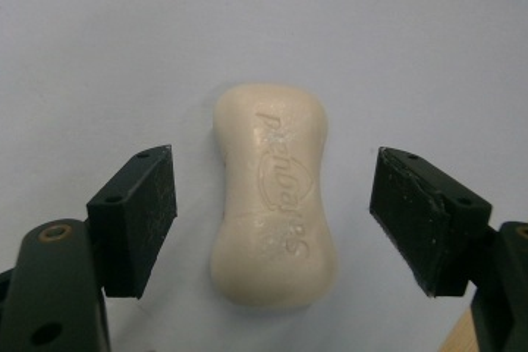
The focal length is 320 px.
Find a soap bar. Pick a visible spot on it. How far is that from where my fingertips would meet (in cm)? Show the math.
Where the fingertips would meet: pixel (267, 162), depth ≈ 10.8 cm
Soap bar: pixel (276, 198), depth ≈ 12.0 cm
Forward = object depth - fingertip depth = 12.0 - 10.8 = 1.2 cm
Right of the fingertips ≈ 0.4 cm
Down from the fingertips ≈ 1.3 cm
Distance = √(forward² + right² + down²) = √(1.2² + 0.4² + 1.3²) = 1.8 cm
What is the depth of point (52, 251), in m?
0.07
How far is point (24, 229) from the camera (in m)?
0.13
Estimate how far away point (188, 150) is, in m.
0.15
